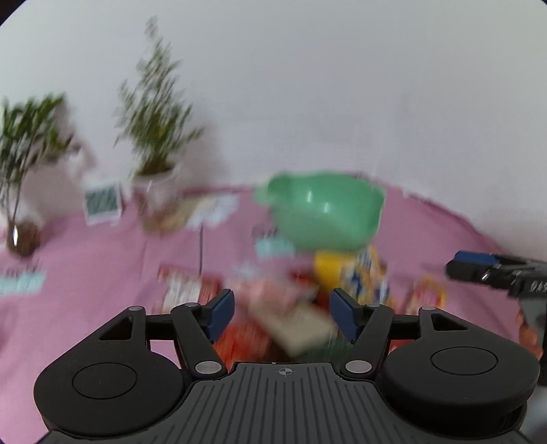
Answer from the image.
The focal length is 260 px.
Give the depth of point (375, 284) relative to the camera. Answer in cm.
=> 27.8
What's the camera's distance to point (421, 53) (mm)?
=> 485
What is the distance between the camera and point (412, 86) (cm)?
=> 55.4
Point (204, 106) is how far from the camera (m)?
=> 0.483
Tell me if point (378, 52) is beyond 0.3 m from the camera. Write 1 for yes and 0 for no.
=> 1
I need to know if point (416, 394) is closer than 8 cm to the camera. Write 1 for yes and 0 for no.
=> 1
